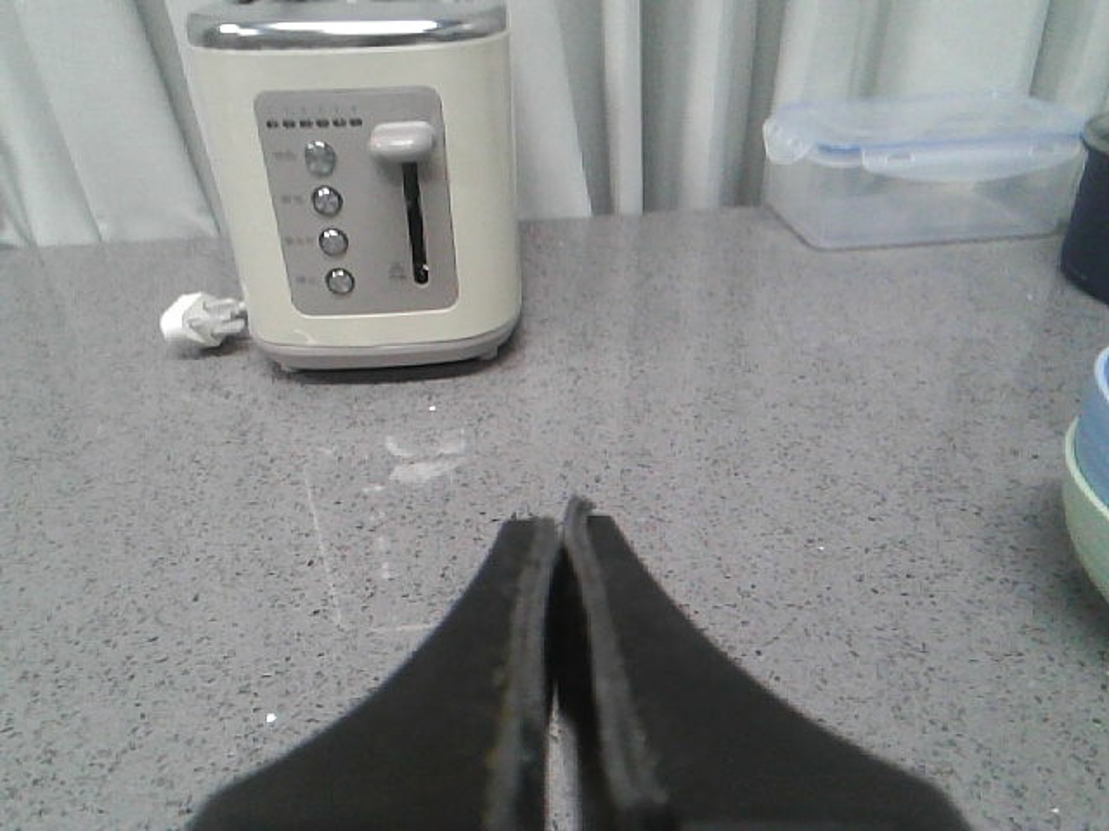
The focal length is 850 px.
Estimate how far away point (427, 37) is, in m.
0.37
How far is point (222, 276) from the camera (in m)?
0.60
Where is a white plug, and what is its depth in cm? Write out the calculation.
Location: (201, 319)
Edges: (202, 293), (202, 347)
Span in pixels = 347 - 293 = 54 px
Physical span ~ 3.1 cm
Depth = focal length * physical span / span in pixels = 850 * 3.1 / 54 = 48.8 cm
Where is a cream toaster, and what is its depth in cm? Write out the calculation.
Location: (356, 116)
Edges: (219, 189), (511, 172)
Span in pixels = sqrt((511 - 219)**2 + (189 - 172)**2) = 292 px
Physical span ~ 14.0 cm
Depth = focal length * physical span / span in pixels = 850 * 14.0 / 292 = 40.8 cm
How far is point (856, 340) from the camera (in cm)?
49.3
